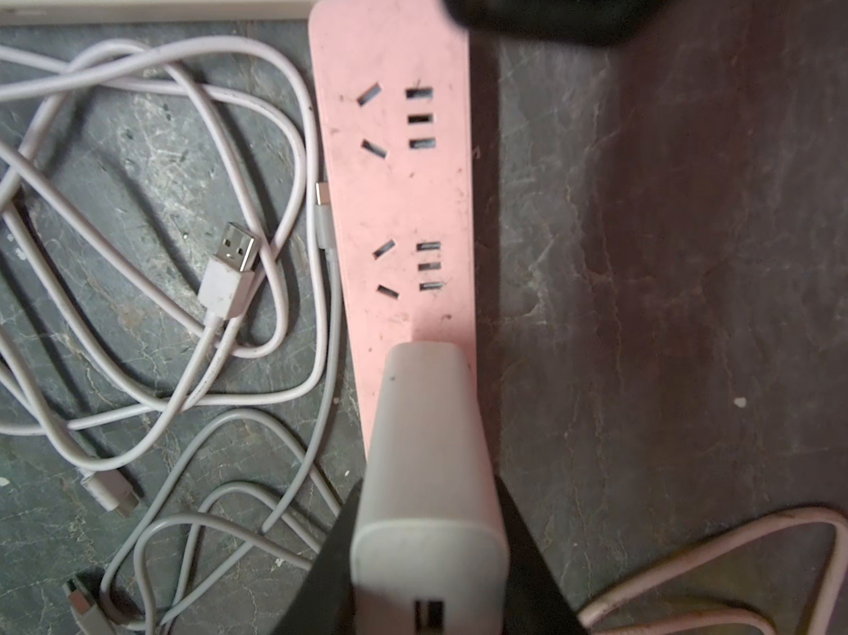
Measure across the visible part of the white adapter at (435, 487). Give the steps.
True span ≈ 2.4 cm
Edge pixels: (362, 487), (495, 487)
Span in the image = 495 - 362 = 133 px
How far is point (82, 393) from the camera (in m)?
0.16
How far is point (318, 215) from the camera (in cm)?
13.7
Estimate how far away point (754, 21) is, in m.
0.14
